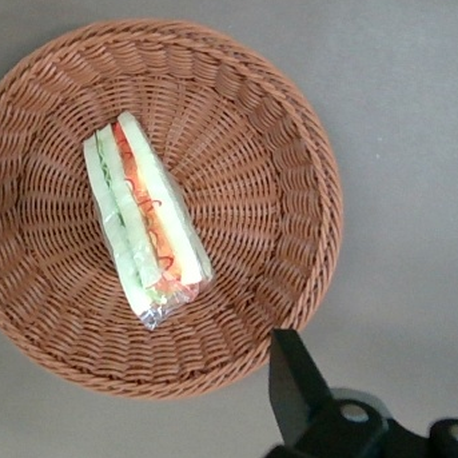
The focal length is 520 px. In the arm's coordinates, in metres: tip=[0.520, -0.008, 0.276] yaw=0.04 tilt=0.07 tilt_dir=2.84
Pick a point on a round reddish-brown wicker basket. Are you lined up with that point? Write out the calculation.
Round reddish-brown wicker basket: at (239, 138)
Going straight down, the gripper lands at: (159, 212)
Gap right in the picture ~ 0.059 m
Gap up in the picture ~ 0.042 m
Picture right, in the arm's axes = (cos(yaw), sin(yaw)) = (cos(0.04), sin(0.04)) = (0.999, 0.040)
Picture up, in the arm's axes = (-sin(yaw), cos(yaw)) = (-0.040, 0.999)
Move = gap right * picture right + gap up * picture up = 0.059 * (0.999, 0.040) + 0.042 * (-0.040, 0.999) = (0.057, 0.044) m
Target = tip + move = (0.520, -0.008) + (0.057, 0.044) = (0.577, 0.036) m
Distance to move = sqrt(0.057**2 + 0.044**2) = 0.072 m
Lined up (within 0.02 m)? 0.072 >= 0.02, so no
